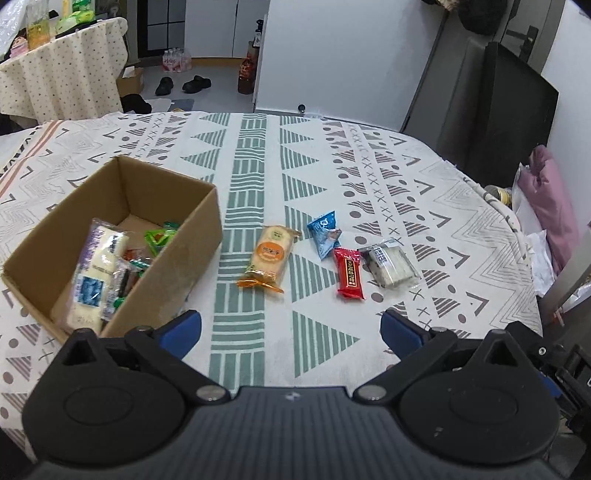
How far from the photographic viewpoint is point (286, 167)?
462mm

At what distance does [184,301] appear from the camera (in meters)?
0.261

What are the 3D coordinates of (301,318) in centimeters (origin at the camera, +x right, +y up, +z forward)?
(1.1, -7.7, 28.8)

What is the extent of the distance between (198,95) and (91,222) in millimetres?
1775

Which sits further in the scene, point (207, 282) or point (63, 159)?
point (63, 159)

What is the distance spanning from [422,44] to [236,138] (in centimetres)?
136.4

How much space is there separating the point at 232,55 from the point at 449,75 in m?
1.984

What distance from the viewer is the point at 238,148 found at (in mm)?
498

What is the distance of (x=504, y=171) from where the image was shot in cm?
55.5

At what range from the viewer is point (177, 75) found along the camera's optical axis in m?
1.897

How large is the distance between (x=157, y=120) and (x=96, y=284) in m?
0.458

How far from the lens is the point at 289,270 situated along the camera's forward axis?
327 mm

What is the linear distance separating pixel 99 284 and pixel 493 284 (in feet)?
1.725

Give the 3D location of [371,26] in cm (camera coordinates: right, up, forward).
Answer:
(41.4, 114.7, 104.7)

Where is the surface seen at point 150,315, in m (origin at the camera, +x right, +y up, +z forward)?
(-0.116, -0.057, 0.201)

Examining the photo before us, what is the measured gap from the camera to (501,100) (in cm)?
46.4

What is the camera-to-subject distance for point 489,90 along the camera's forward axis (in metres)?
0.463

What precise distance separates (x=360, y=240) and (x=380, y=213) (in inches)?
2.96

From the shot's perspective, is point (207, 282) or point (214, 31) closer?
point (207, 282)

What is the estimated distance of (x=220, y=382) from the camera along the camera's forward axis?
231 millimetres

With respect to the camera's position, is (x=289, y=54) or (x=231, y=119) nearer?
(x=231, y=119)

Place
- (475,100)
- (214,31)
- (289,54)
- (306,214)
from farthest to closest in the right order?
(214,31) > (289,54) > (475,100) > (306,214)

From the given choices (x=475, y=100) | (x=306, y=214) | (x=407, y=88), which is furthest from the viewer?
(x=407, y=88)
